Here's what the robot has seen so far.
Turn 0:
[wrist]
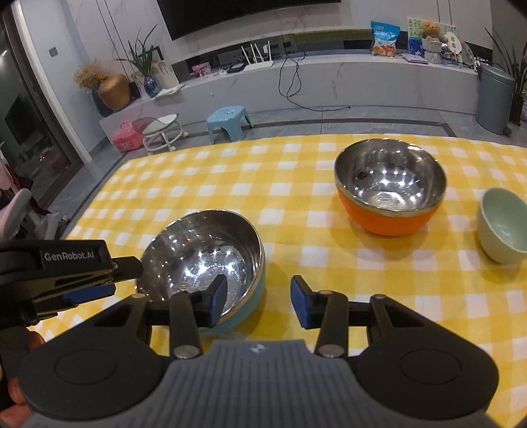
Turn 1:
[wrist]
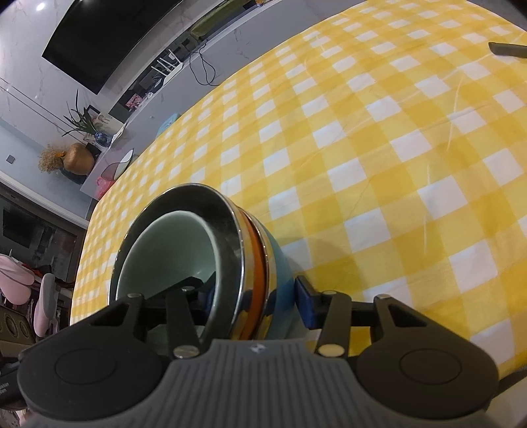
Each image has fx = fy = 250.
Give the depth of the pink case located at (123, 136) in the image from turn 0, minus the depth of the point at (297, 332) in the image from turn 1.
1.49 metres.

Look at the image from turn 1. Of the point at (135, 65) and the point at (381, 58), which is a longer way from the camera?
The point at (135, 65).

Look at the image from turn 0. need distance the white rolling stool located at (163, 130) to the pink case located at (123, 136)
0.54 metres.

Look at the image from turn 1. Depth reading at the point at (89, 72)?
1.28 metres.

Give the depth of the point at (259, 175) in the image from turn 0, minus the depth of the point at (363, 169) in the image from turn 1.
0.20 metres.

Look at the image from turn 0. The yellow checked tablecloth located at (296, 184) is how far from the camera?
0.36 metres.

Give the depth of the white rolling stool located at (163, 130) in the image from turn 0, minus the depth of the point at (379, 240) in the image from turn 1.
1.22 metres.

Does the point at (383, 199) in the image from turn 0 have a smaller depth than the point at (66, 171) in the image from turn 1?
Yes.

